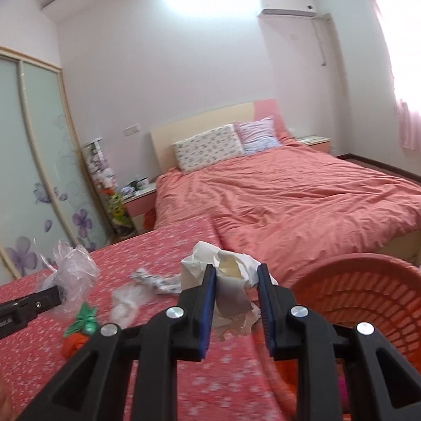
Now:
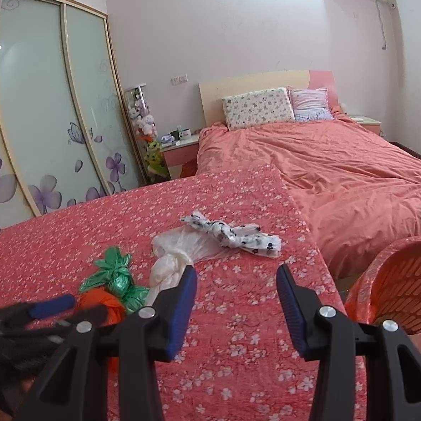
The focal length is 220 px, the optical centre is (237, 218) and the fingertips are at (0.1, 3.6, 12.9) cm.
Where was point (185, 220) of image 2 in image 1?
[132, 276]
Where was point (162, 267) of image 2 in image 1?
[116, 314]
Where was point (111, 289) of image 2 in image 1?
[84, 333]
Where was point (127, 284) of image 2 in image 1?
[94, 328]
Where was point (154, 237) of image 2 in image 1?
[112, 291]
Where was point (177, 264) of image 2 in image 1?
[127, 311]
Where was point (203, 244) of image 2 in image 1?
[145, 294]
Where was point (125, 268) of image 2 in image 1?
[93, 317]
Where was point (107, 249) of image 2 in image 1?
[80, 304]
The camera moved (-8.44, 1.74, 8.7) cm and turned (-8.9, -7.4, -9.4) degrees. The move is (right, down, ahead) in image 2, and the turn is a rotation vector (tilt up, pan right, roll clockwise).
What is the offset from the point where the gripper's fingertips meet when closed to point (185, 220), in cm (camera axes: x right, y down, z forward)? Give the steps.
Same point in image 1: (132, 276)
Lens distortion: too large to triangulate
Depth: about 33.1 cm
Right of the camera: about -8.0 cm
Down from the camera: about 0.4 cm
From the fingertips = (right, down, depth) - fingertips = (-8.0, 0.4, 33.1) - (0.1, 3.6, 12.9) = (-8.1, -3.2, 20.2) cm
Between the fingers? no
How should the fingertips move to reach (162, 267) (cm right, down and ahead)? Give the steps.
Same point in image 1: (116, 314)
Lens distortion: too large to triangulate
Depth: about 23.8 cm
Right of the camera: about -8.7 cm
Down from the camera: about 5.7 cm
From the fingertips = (right, down, depth) - fingertips = (-8.7, 5.7, 23.8) - (0.1, 3.6, 12.9) = (-8.8, 2.1, 10.9) cm
Between the fingers? no
